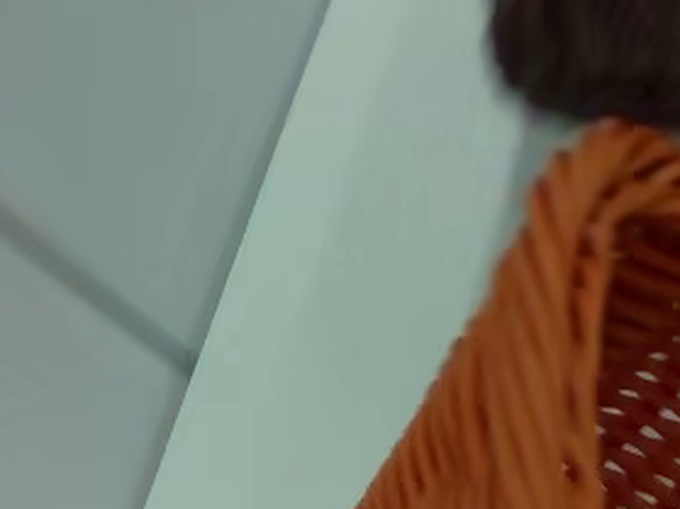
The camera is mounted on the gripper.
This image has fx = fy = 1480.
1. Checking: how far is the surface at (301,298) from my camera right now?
The surface at (301,298) sits about 51.8cm away.
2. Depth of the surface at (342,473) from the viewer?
That's 46.8cm.
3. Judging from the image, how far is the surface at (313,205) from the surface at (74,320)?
Roughly 9.5cm.
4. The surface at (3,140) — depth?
Looks like 47.9cm.
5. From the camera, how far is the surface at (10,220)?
It's 48.5cm away.
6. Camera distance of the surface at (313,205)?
The camera is 53.5cm from the surface at (313,205).
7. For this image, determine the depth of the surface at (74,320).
The camera is 51.1cm from the surface at (74,320).
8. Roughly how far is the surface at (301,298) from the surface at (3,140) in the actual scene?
11.6cm or so.
